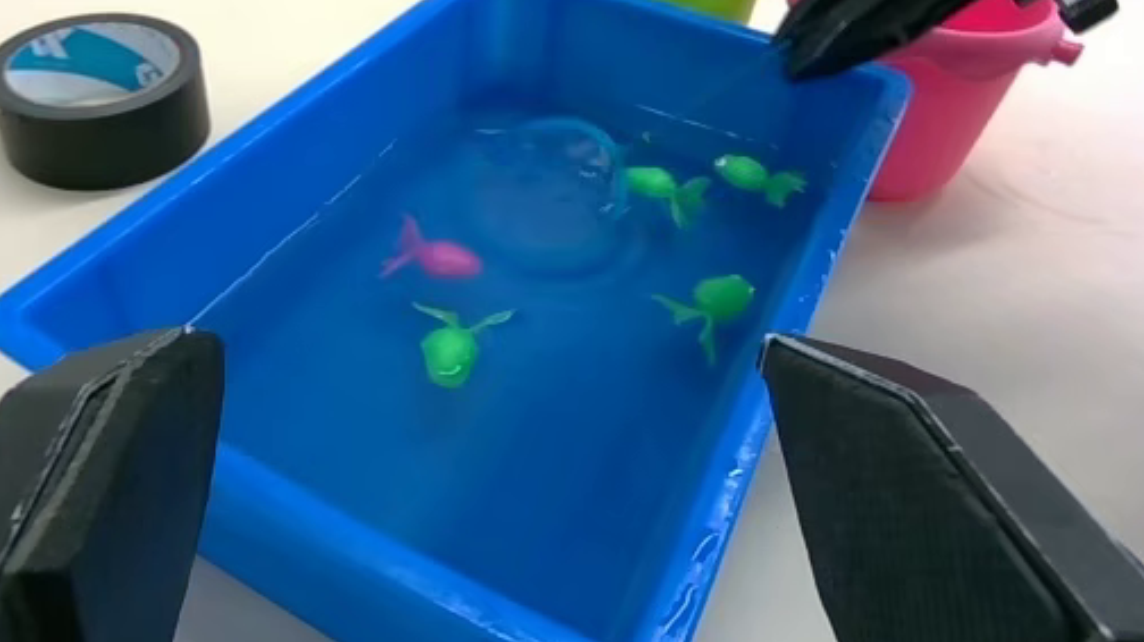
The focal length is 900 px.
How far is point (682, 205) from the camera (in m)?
0.360
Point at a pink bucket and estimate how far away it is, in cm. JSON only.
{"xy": [972, 85], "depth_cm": 34.0}
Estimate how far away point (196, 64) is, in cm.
37.3
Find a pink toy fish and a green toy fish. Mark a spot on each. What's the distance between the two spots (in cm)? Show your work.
Pink toy fish: at (448, 259), depth: about 33.1 cm
Green toy fish: at (745, 173), depth: about 36.9 cm
Gap in the image plane: about 12.8 cm
Depth gap = 36.9 - 33.1 = 3.8 cm
Total distance = sqrt(gap in the image plane^2 + depth gap^2) = sqrt(12.8^2 + 3.8^2) = 13.4 cm
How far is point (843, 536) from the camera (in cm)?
8.0
